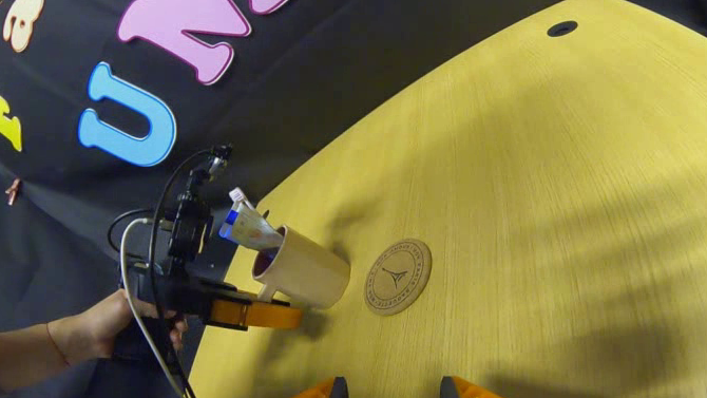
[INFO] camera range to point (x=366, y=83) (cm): 65.8
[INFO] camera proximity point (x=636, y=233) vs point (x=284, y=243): point (x=636, y=233)
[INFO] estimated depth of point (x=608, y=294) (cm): 15.7
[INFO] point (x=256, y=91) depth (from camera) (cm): 67.6
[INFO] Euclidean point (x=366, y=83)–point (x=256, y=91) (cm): 23.0
